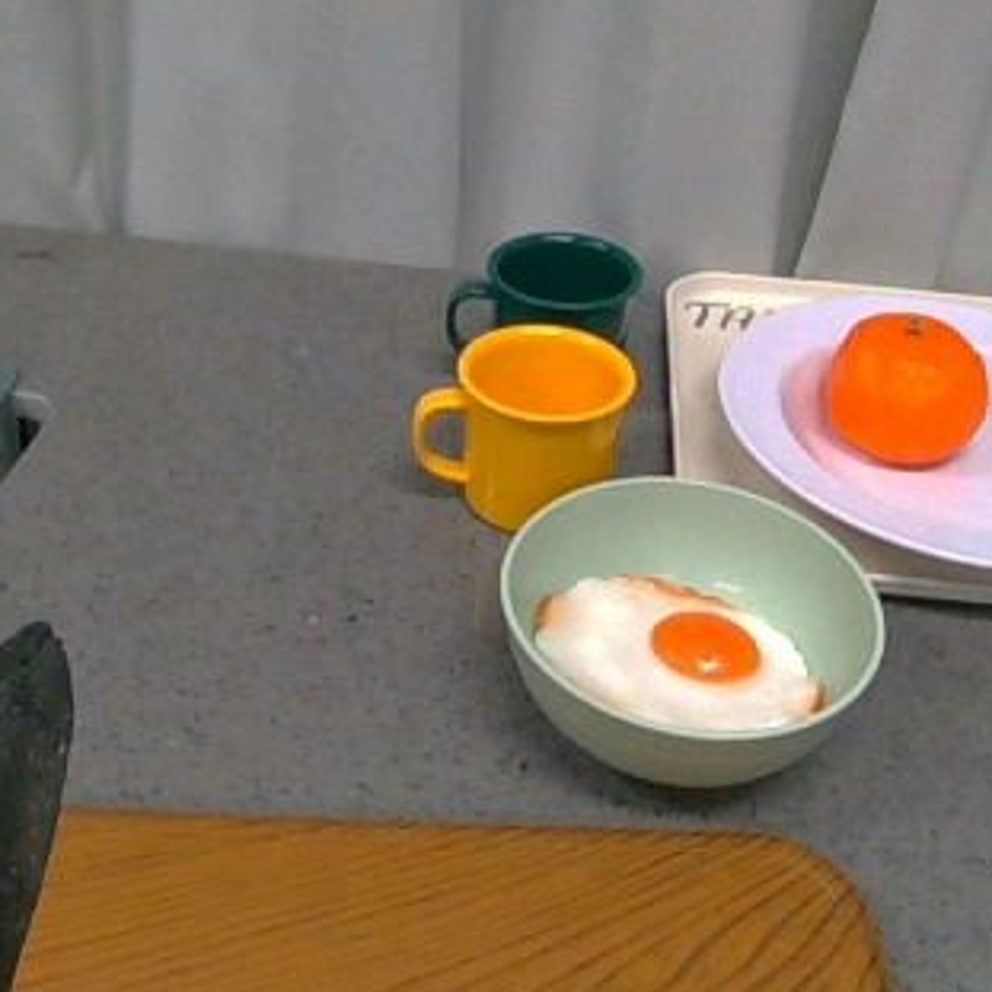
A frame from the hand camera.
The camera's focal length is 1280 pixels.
> Can I get the width of the orange (cm)?
Around 7.2 centimetres, I'd say.
> which one closer to camera, the orange or the fried egg?
The nearer one is the fried egg.
